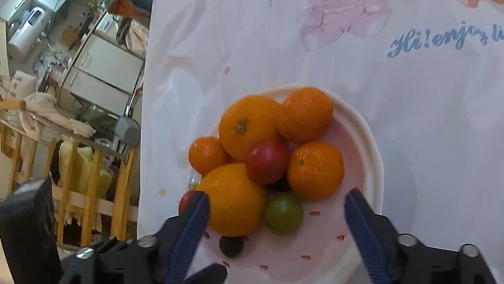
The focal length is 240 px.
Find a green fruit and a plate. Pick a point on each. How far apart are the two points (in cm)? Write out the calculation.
Green fruit: at (283, 211), depth ≈ 16.7 cm
Plate: at (367, 146), depth ≈ 15.3 cm
Offset in the image plane ≈ 7.5 cm
Depth offset = 16.7 - 15.3 = 1.4 cm
Total distance = √(offset in the image plane² + depth offset²) = √(7.5² + 1.4²) = 7.6 cm
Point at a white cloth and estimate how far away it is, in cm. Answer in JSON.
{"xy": [439, 93], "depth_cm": 13.6}
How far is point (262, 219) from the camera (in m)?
0.177
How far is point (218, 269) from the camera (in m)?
0.138
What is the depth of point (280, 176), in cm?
16.8
